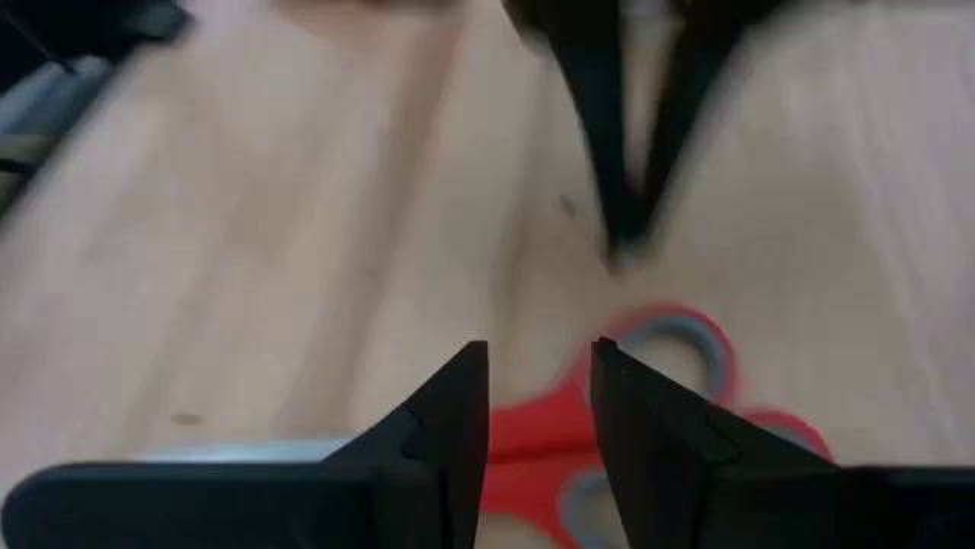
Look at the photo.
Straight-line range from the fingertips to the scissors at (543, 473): 1.6 inches.
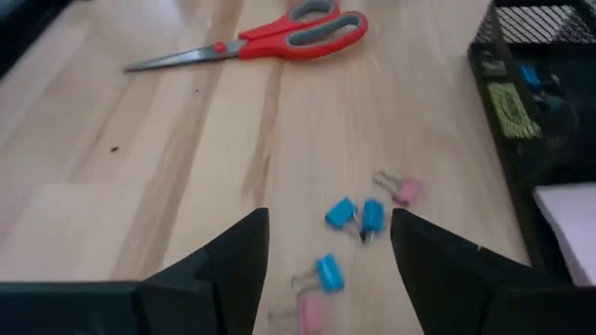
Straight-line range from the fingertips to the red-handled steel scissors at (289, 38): 6.7 inches.
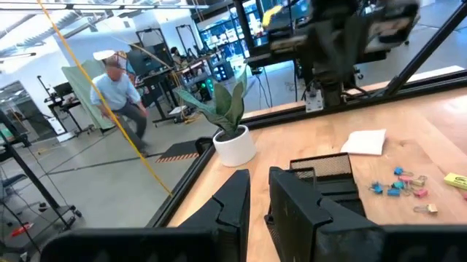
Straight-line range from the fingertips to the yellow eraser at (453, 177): 15.5 inches.
